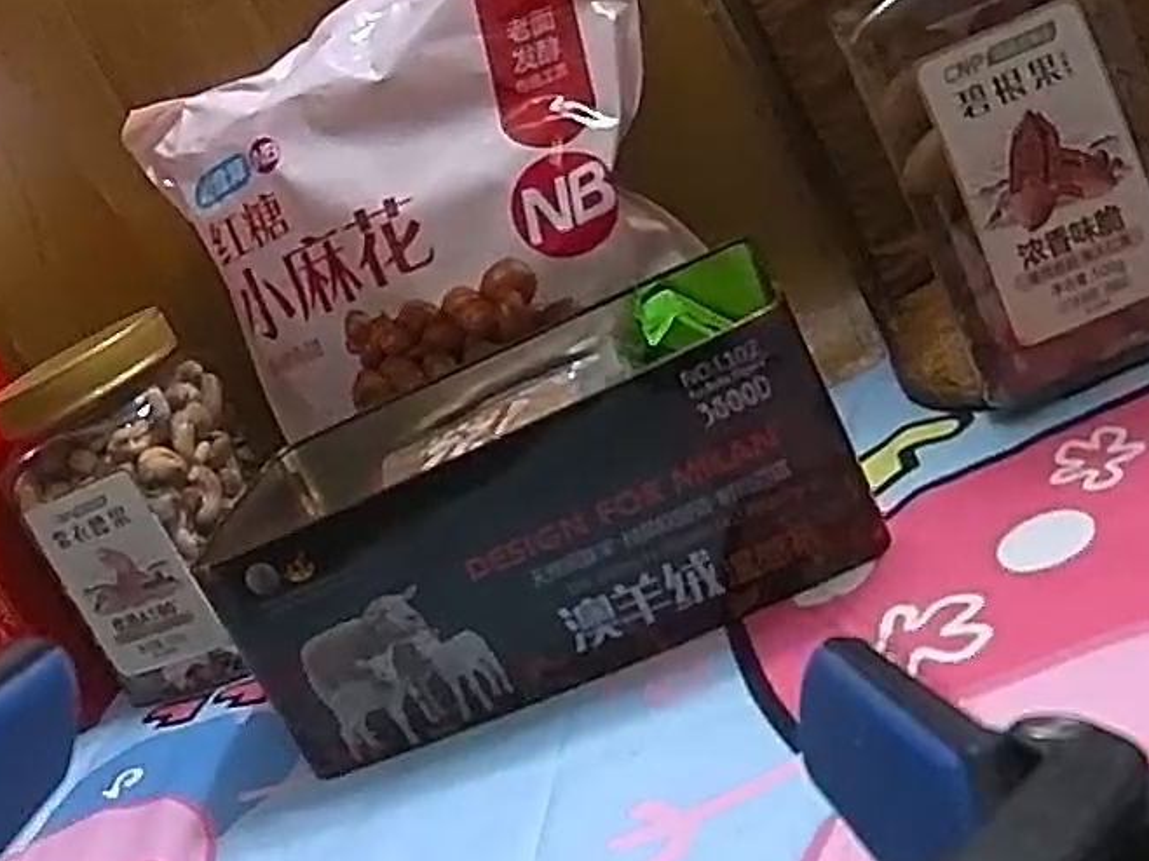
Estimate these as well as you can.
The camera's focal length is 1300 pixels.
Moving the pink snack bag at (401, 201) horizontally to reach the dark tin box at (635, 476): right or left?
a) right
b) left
a
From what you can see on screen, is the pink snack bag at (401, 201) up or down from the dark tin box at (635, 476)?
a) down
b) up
b
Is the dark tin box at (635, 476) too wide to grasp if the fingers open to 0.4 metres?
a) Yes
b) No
b
